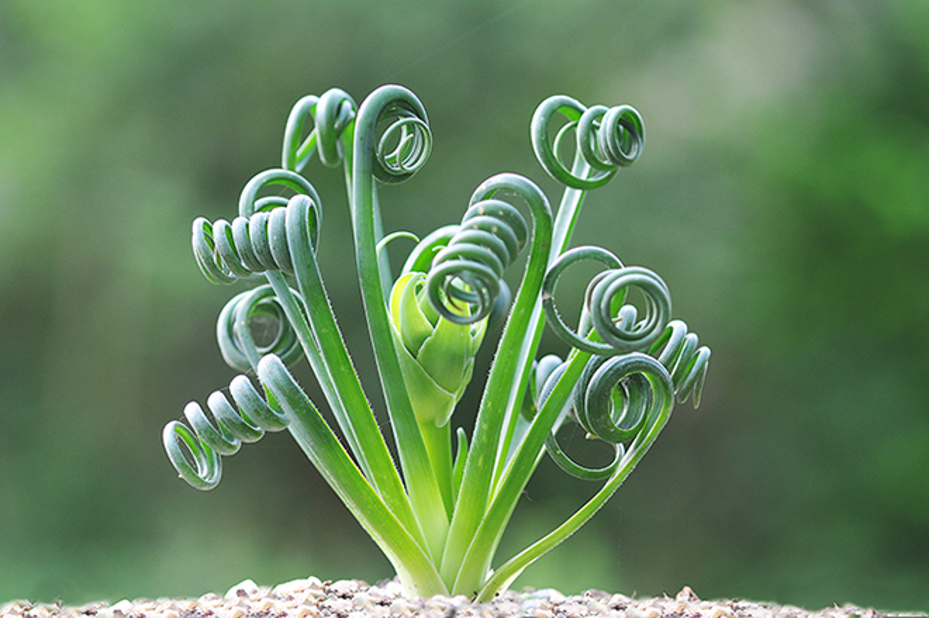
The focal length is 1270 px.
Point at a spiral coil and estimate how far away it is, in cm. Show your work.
Position in the image: (252, 241)
Endpoints: (197, 261), (318, 217)
Size in pixels = √((318 - 197)² + (261 - 217)²) = 129 px
Physical size ≈ 3.0 cm
Distance from the camera = focal length · physical size / size in pixels = 1270 · 3.0 / 129 = 29.5 cm
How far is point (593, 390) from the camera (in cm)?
29.4
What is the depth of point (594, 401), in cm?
29.5
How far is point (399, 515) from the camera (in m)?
0.315
